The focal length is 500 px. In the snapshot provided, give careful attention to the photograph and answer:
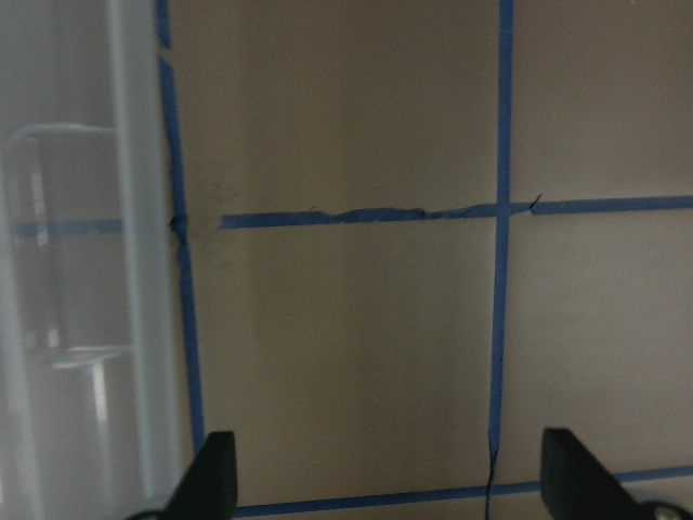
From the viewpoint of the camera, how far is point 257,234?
36.6cm

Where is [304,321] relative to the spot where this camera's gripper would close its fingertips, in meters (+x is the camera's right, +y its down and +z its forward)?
(-0.048, -0.011, 0.222)

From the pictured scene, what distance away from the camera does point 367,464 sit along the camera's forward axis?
1.344 ft

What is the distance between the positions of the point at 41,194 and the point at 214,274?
0.131 metres

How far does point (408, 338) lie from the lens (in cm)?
39.1

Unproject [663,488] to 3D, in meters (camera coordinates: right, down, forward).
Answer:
(0.273, 0.204, 0.438)

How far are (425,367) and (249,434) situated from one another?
14.9 cm

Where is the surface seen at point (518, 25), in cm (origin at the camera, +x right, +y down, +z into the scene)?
(11.6, -16.2, 35.1)

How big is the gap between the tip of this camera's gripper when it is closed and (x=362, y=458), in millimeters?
270

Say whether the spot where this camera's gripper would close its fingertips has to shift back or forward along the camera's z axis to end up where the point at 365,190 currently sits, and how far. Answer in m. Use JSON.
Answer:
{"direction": "forward", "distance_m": 0.206}

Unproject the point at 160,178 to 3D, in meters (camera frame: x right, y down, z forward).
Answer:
(-0.136, -0.055, 0.353)

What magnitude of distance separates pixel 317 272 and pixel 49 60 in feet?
0.758

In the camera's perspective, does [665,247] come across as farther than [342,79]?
Yes

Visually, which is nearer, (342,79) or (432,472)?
(342,79)

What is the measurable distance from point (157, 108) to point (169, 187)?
54mm

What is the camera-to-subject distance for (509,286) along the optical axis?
0.389m

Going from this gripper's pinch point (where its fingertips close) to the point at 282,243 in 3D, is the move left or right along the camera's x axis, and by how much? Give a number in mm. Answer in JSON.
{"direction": "left", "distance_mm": 63}

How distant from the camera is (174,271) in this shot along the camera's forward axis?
14.42 inches

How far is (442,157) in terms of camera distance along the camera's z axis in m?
0.365

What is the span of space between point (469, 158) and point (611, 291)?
158mm

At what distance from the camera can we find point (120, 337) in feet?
1.224

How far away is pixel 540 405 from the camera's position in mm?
412

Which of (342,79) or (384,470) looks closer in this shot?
(342,79)

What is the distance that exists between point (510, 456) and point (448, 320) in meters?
0.134

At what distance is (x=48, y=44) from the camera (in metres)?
0.330
